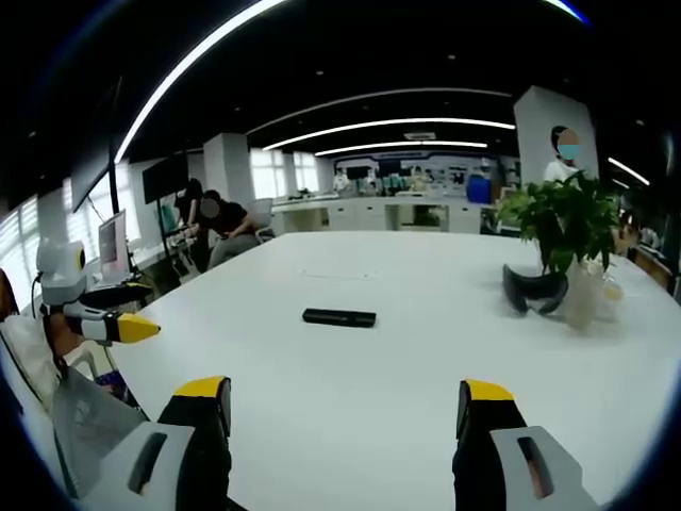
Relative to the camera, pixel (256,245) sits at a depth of 205 centimeters.
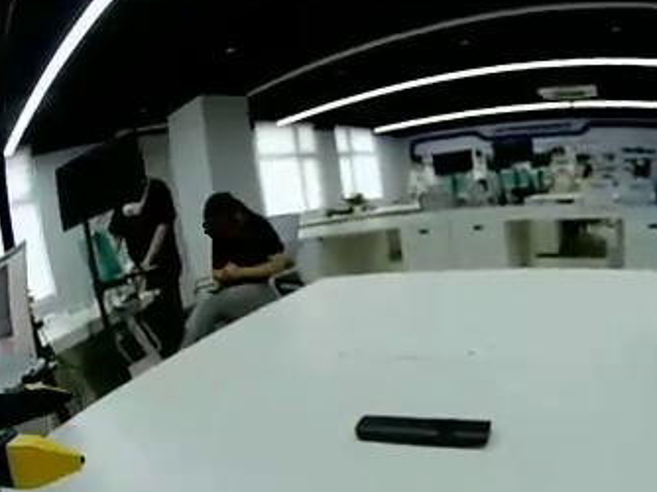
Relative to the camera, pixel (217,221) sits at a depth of 216 centimeters.
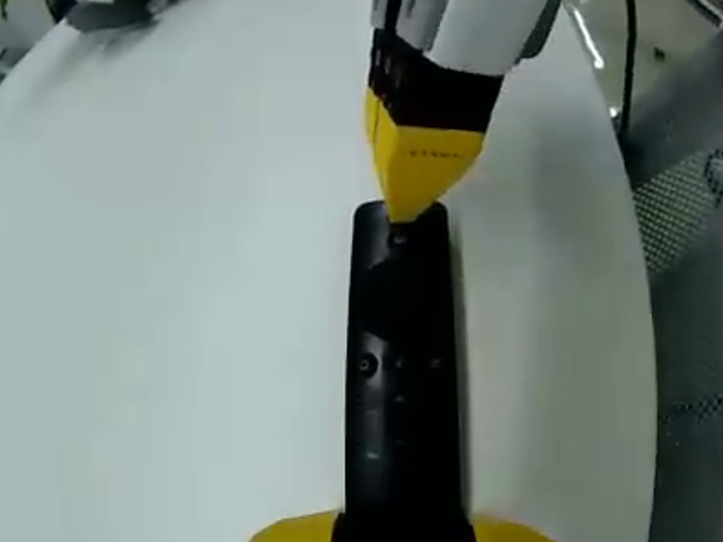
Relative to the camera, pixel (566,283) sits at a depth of 14 centimeters.
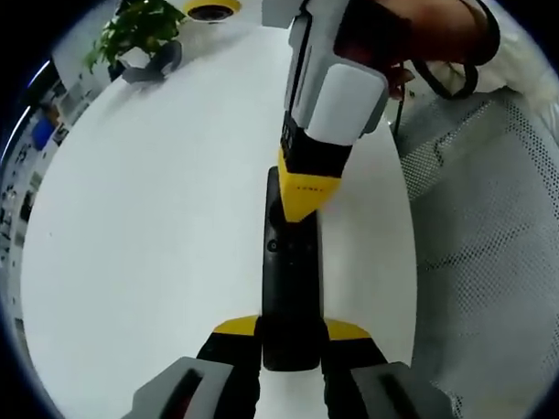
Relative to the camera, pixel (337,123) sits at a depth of 6 centimeters.
